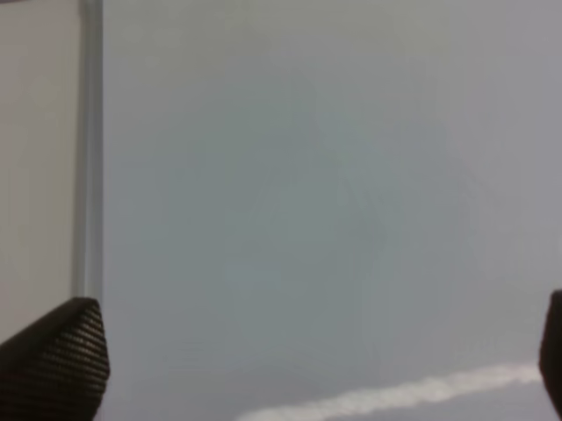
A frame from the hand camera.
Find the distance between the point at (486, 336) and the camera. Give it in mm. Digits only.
390
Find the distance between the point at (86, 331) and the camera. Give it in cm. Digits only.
11.5
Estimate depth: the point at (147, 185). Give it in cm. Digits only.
44.9
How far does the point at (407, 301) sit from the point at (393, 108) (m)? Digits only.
0.173
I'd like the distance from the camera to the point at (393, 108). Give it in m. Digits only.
0.471
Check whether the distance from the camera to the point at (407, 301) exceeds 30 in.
No.
